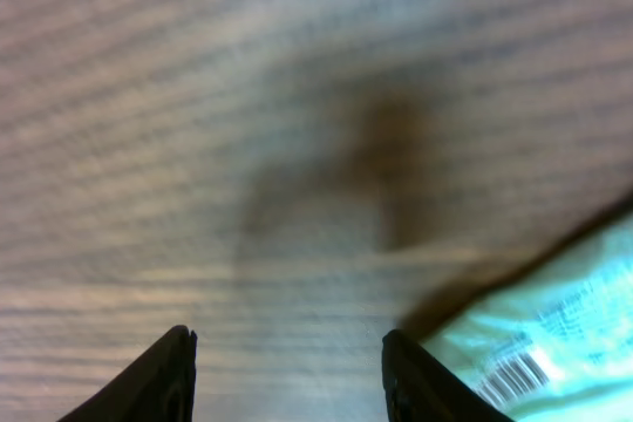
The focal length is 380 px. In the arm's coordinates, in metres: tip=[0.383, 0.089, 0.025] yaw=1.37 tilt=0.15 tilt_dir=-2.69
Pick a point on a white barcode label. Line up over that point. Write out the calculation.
White barcode label: pixel (517, 376)
Spot straight below the gripper: (307, 285)
Gap right in the image ≈ 0.069 m
Gap up in the image ≈ -0.028 m
Image right, in the arm's axes = (cos(yaw), sin(yaw)) = (cos(1.37), sin(1.37)) = (0.199, 0.980)
Image up, in the arm's axes = (-sin(yaw), cos(yaw)) = (-0.980, 0.199)
Move = gap right × image right + gap up × image up = 0.069 × (0.199, 0.980) + (-0.028) × (-0.980, 0.199) = (0.041, 0.062) m
Target = tip + move = (0.383, 0.089) + (0.041, 0.062) = (0.424, 0.151) m
Length of the move = √(0.041² + 0.062²) = 0.074 m
Lined up already (within 0.02 m)? 0.074 ≥ 0.02, so no
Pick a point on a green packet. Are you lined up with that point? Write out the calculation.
Green packet: pixel (558, 347)
Spot straight below the gripper: (307, 285)
Gap right in the image ≈ 0.080 m
Gap up in the image ≈ -0.015 m
Image right, in the arm's axes = (cos(yaw), sin(yaw)) = (cos(1.37), sin(1.37)) = (0.199, 0.980)
Image up, in the arm's axes = (-sin(yaw), cos(yaw)) = (-0.980, 0.199)
Move = gap right × image right + gap up × image up = 0.080 × (0.199, 0.980) + (-0.015) × (-0.980, 0.199) = (0.031, 0.075) m
Target = tip + move = (0.383, 0.089) + (0.031, 0.075) = (0.414, 0.164) m
Length of the move = √(0.031² + 0.075²) = 0.081 m
Lined up (within 0.02 m)? 0.081 ≥ 0.02, so no
